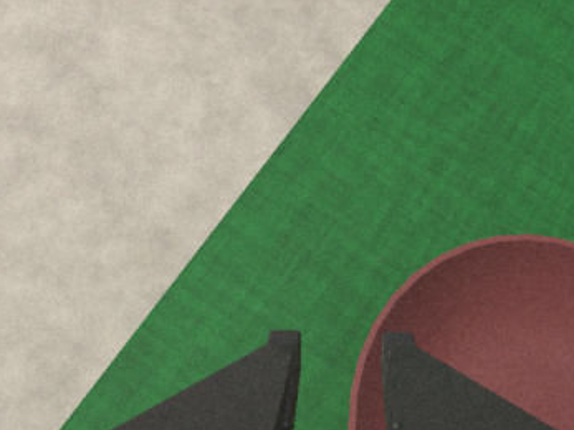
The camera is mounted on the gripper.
In the direction the fingers point, how far is the bowl @ (563, 364) ahead of the jaws?
Moving straight along its axis, the tool tip reaches the level of the bowl @ (563, 364) after 20.6 cm.
Is the bowl @ (563, 364) located at the right of the gripper, in this picture? Return a boolean.
True
how far forward must the claw go to be level with pixel (571, 83)
In the pointing direction, the distance still to close between the jaws and pixel (571, 83) is 31.7 cm.
Is pixel (571, 83) sitting left or right of the fingertips?
Relative to the end effector, pixel (571, 83) falls on the right.
